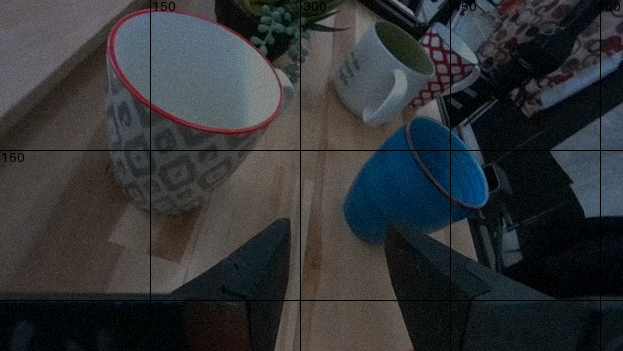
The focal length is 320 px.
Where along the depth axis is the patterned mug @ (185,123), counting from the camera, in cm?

13.2

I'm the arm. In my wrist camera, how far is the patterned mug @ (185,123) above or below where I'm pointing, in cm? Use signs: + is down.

-3.2

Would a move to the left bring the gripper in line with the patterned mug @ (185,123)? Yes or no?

yes

